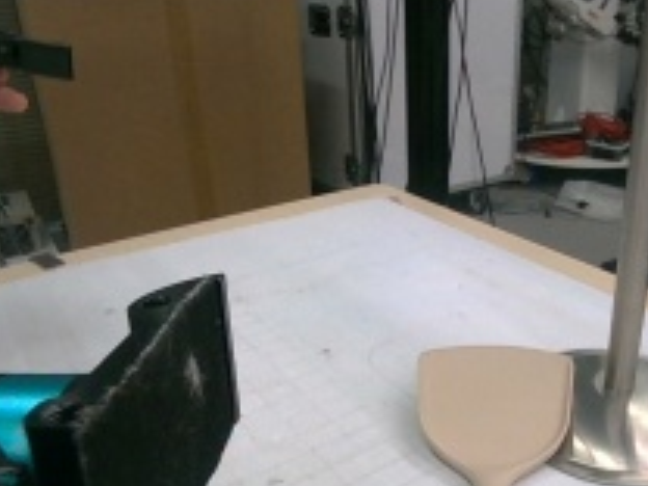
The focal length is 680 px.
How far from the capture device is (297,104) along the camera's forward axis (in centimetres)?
212.8

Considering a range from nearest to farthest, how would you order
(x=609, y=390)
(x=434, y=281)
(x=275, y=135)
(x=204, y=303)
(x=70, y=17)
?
1. (x=204, y=303)
2. (x=609, y=390)
3. (x=434, y=281)
4. (x=70, y=17)
5. (x=275, y=135)

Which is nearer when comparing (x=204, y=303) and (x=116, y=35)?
(x=204, y=303)

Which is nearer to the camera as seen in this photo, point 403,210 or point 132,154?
point 403,210

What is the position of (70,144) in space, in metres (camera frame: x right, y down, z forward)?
(-0.672, -0.260, 1.958)

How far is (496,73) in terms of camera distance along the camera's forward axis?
104.21 inches

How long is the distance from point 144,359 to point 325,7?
2414mm

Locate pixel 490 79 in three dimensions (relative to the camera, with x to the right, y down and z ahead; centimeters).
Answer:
(66.0, -64.2, 263.9)

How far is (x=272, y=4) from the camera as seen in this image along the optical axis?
2.034m

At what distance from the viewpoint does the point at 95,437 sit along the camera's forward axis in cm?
6.8

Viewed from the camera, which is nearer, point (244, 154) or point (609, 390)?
point (609, 390)

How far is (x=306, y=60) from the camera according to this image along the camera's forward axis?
2.520 metres

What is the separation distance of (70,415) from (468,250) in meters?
0.635

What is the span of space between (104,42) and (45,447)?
1.978 metres

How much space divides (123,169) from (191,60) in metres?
0.360

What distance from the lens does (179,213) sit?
6.902ft

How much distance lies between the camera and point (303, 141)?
7.116ft

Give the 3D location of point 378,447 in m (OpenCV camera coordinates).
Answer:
(0.033, 0.123, 0.400)

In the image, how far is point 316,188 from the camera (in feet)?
8.782

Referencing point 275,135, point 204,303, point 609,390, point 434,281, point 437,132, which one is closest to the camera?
point 204,303

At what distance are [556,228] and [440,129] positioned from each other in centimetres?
112.5

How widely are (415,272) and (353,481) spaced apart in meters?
0.293

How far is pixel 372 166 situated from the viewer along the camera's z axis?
176.8 centimetres
